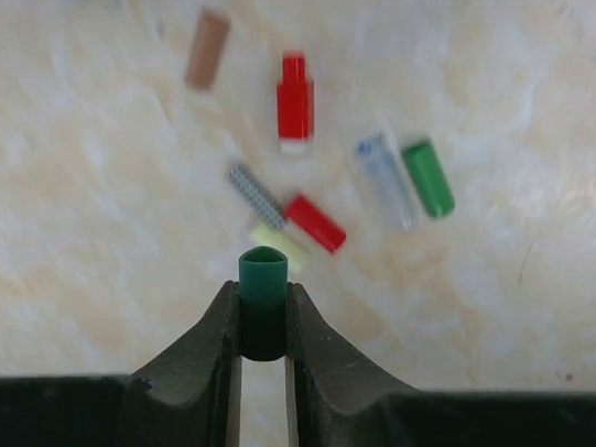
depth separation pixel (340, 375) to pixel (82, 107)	0.16m
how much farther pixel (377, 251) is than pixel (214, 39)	0.03m
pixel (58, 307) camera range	0.32m
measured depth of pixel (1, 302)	0.33m
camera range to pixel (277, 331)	0.13m
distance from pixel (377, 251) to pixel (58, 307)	0.23m
